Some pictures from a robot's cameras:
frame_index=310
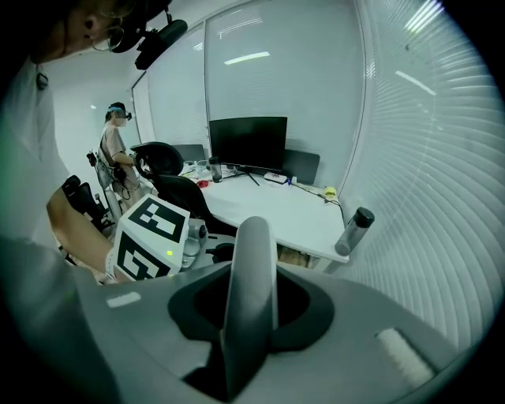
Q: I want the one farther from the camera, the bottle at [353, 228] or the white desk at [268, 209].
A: the white desk
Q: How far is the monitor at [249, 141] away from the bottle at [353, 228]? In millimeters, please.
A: about 795 mm
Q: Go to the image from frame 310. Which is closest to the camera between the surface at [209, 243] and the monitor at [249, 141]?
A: the surface at [209, 243]
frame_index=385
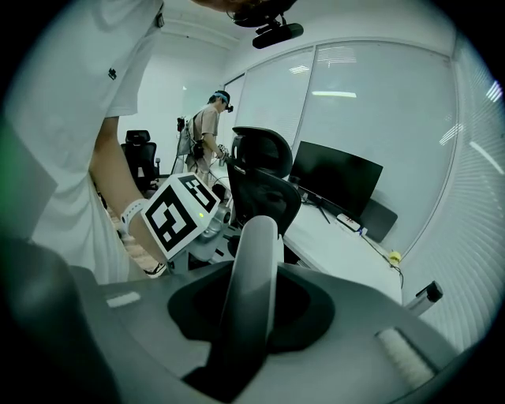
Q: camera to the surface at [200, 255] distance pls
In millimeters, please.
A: about 111 mm
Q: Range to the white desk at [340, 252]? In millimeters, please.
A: about 486 mm
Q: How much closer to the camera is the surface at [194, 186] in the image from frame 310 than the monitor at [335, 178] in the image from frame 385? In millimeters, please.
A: 294 mm
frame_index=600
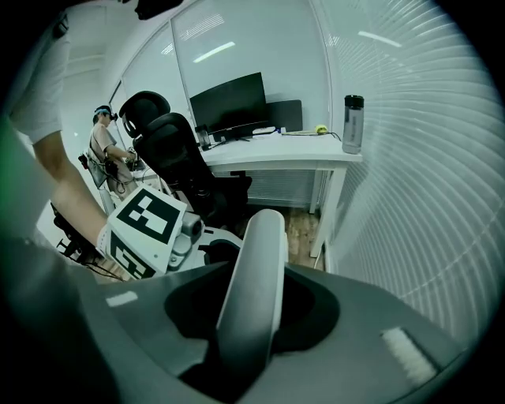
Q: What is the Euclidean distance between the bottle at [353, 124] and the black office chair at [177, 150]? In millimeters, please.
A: about 717 mm
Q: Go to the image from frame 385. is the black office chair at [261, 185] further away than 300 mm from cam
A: yes
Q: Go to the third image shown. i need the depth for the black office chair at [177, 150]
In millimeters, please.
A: about 477 mm
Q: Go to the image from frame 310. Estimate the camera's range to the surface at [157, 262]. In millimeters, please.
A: about 73 mm
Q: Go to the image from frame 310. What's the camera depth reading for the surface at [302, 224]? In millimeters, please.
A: about 552 mm
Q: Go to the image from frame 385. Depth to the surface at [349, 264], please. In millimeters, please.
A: about 422 mm
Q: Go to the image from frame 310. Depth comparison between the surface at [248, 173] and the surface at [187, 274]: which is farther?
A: the surface at [248, 173]
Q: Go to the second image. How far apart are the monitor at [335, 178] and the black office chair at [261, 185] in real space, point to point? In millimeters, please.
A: about 603 mm
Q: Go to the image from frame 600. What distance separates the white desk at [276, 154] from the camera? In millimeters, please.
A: about 437 mm
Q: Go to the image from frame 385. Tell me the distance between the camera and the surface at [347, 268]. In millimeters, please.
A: about 398 mm
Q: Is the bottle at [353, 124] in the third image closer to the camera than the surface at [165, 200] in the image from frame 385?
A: no
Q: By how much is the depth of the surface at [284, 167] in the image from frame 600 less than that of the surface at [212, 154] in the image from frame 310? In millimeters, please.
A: 507 mm
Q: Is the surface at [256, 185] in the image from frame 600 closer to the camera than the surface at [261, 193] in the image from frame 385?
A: no
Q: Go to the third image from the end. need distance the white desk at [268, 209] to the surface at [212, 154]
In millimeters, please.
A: about 717 mm
